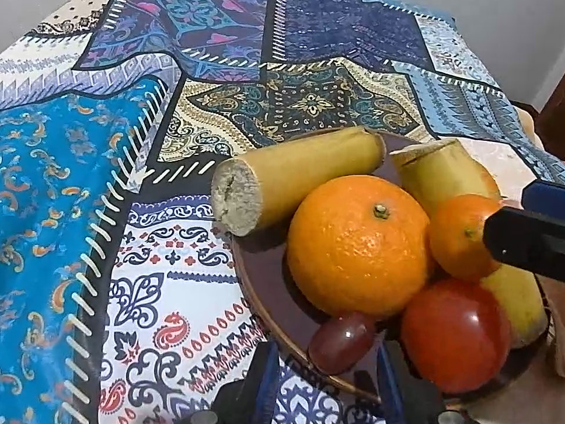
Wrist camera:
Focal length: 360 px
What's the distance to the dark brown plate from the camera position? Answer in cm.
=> 15.4
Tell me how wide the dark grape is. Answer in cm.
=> 2.8
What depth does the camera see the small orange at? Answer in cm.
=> 12.7
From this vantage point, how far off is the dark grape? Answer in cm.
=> 13.3
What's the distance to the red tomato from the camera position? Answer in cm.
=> 12.8
